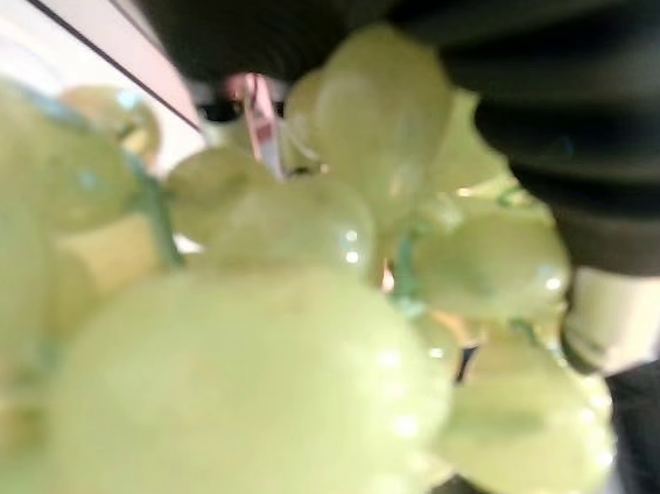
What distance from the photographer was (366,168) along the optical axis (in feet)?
0.205

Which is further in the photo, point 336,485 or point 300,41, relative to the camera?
point 300,41

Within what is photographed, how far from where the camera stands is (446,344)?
0.081 meters

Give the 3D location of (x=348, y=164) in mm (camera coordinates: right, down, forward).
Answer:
(3, -14, 63)

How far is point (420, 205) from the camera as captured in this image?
68 millimetres

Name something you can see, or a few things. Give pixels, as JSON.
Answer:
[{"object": "grapes", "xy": [274, 352]}]

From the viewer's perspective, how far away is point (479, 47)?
0.050m

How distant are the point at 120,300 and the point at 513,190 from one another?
0.069 m

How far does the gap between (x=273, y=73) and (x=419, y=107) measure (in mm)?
33

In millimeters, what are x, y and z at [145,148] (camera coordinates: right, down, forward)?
(-53, -28, 105)

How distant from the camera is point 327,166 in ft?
0.215

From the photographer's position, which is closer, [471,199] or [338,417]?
[338,417]

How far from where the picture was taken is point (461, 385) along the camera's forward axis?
7.6 centimetres

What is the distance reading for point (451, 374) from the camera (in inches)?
2.99

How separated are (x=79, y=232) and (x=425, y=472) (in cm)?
6.6

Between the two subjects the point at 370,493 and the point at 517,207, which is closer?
the point at 370,493

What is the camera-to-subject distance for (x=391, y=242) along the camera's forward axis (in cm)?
6.7

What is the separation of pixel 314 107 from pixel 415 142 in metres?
0.020
